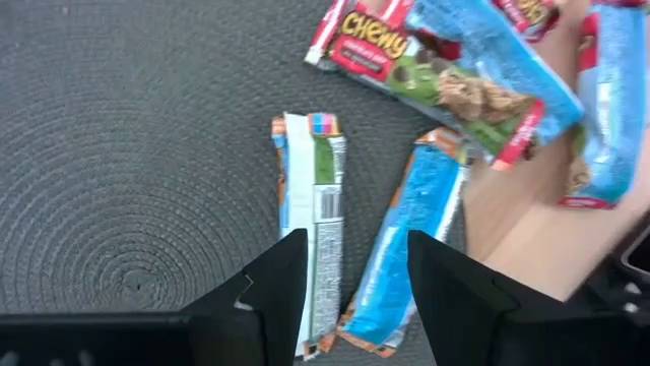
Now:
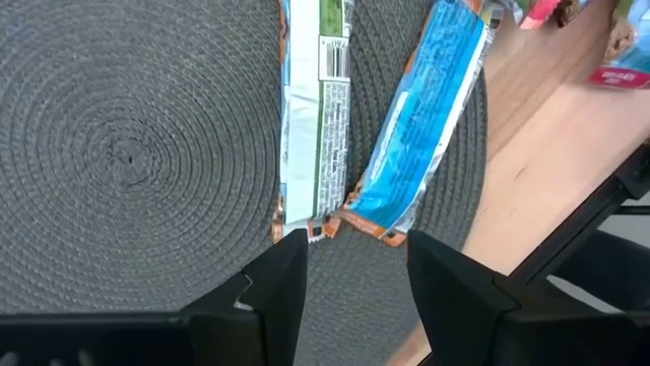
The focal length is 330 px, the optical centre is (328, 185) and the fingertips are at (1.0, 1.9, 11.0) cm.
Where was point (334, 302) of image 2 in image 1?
out of view
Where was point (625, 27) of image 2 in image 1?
[581, 165]
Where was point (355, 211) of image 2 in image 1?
[349, 332]
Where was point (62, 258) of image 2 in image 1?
out of view
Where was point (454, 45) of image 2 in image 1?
[434, 186]
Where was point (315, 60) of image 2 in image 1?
[310, 206]
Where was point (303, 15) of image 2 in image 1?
[300, 167]
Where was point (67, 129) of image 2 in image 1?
[81, 262]
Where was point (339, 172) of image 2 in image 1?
[333, 298]
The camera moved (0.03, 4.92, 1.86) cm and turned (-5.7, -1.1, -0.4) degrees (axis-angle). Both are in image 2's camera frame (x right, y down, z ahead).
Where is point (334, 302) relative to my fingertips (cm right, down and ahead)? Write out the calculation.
Match in image 1: out of view, so can't triangulate
Depth by eye ≈ 19.3 cm
Right of the camera = (x − centre x) × depth ÷ focal length = (334 − 328) × 19.3 ÷ 330 = 0.4 cm
Down from the camera = (y − centre y) × depth ÷ focal length = (302 − 185) × 19.3 ÷ 330 = 6.8 cm
Offset = (right, down, depth) − fingertips = (0.4, 6.8, 19.3) − (1.0, 1.9, 11.0) = (-0.6, 4.9, 8.3) cm
Would the fingertips close on that exact spot? no
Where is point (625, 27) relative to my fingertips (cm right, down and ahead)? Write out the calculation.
Match in image 1: (581, 165)
Lens distortion: small
With the camera's turn undone = (581, 165) rotated by (5.7, 1.1, 0.4) degrees = (594, 133)
Parallax in y = 133 − 27 = 106 px
Pixels from centre = 133 − 185 = -52 px
Depth = (focal length × move down − pixels from centre × move ahead) ÷ parallax = (330 × 4.92 − (-52) × 1.86) ÷ 106 = (1623.6 − (-96.72)) ÷ 106 = 1720.32 ÷ 106 = 16.2 cm
Right of the camera = (x − centre x) × depth ÷ focal length = (625 − 328) × 16.2 ÷ 330 = 14.6 cm
Down from the camera = (y − centre y) × depth ÷ focal length = (27 − 185) × 16.2 ÷ 330 = -7.8 cm
Offset = (right, down, depth) − fingertips = (14.6, -7.8, 16.2) − (1.0, 1.9, 11.0) = (13.6, -9.7, 5.2) cm
Would the fingertips close on that exact spot? no
